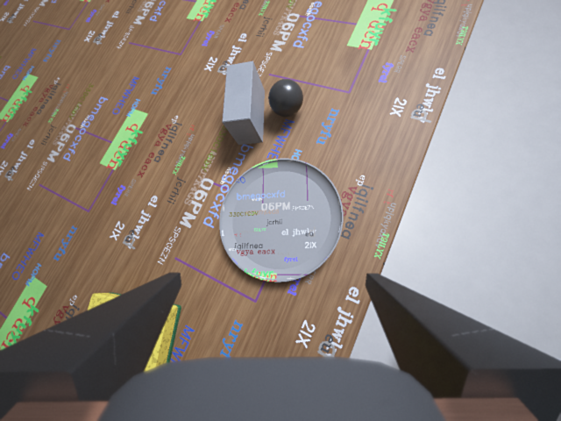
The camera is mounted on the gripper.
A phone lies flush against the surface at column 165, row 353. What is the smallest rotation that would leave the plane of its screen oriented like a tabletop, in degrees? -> Approx. 89 deg.
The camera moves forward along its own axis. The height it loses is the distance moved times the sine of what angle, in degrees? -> Approx. 70 deg.
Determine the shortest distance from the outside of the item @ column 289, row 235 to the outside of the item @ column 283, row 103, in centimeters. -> Approx. 5.1 centimetres.
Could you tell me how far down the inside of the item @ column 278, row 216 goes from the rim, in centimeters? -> Approx. 0.7 centimetres.
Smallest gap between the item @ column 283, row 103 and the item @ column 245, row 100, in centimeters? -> Approx. 1.2 centimetres.
